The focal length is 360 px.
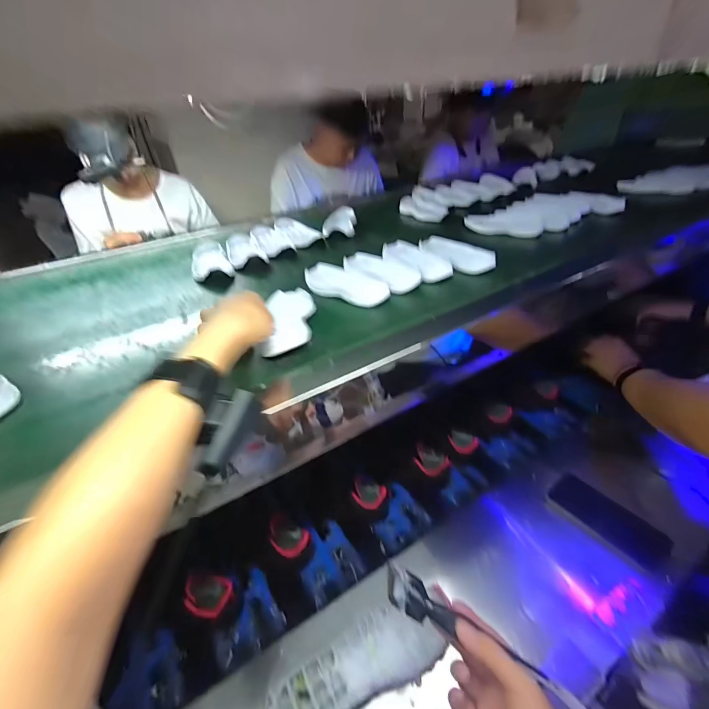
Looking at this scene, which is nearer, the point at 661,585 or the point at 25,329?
the point at 661,585

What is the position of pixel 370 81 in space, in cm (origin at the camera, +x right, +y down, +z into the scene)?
(5.9, -104.3, 136.8)

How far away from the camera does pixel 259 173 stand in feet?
5.09

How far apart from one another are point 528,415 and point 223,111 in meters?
1.45

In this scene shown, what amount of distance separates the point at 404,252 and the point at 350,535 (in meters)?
0.51

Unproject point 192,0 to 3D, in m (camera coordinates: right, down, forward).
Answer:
(-0.481, -1.054, 1.067)

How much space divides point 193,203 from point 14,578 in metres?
1.40

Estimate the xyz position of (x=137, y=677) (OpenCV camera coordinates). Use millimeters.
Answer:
(-293, 436, 484)

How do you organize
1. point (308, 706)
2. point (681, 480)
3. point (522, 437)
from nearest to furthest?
point (308, 706) < point (681, 480) < point (522, 437)

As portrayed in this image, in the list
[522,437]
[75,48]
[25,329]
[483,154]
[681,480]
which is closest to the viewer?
[25,329]

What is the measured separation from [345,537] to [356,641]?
0.18 meters

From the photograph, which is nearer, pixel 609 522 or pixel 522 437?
pixel 609 522

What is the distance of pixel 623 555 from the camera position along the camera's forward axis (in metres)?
0.53

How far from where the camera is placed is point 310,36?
4.233 feet

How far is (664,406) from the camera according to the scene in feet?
1.84

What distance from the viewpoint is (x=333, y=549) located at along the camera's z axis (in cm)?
60.3

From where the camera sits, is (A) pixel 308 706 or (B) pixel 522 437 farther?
(B) pixel 522 437

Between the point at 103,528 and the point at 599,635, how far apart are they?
589 mm

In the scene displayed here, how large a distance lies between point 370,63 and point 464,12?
0.34 metres

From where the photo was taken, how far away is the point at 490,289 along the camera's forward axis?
54.4 centimetres

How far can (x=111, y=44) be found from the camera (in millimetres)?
989

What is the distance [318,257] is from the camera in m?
0.72

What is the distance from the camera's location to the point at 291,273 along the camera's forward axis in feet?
2.19
